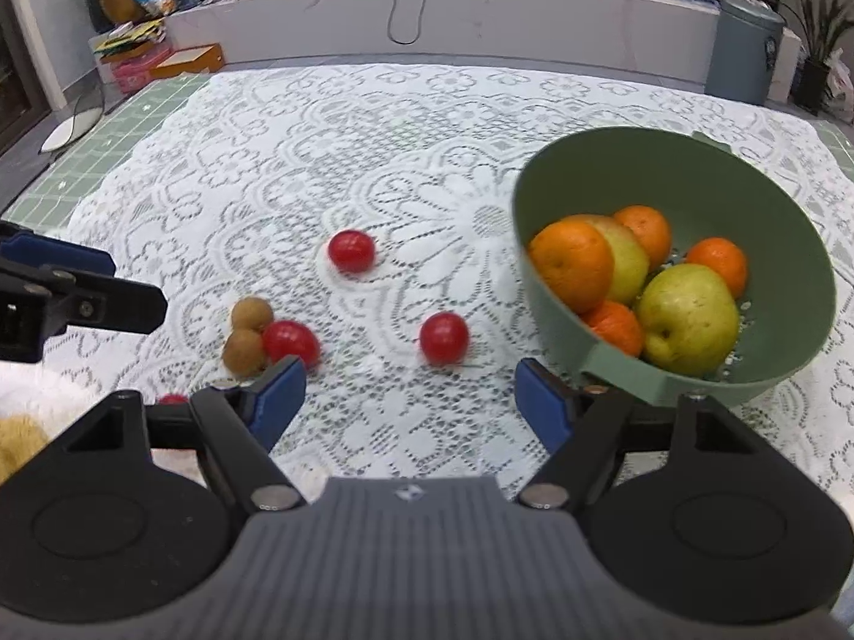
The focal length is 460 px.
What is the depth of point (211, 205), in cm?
39.5
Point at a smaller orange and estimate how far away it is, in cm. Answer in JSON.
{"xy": [719, 254], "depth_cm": 24.2}
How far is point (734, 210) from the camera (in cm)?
26.0
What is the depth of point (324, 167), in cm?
42.1
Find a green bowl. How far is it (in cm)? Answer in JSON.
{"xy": [709, 194], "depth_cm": 27.3}
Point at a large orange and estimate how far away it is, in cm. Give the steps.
Pixel: (572, 260)
Opposite edges: (547, 225), (604, 297)
Size in the image = √((604 − 547)² + (297 − 225)²) = 92 px
Actual size ≈ 4.4 cm
Distance from the camera = focal length × actual size / size in the image = 460 × 4.4 / 92 = 22.0 cm
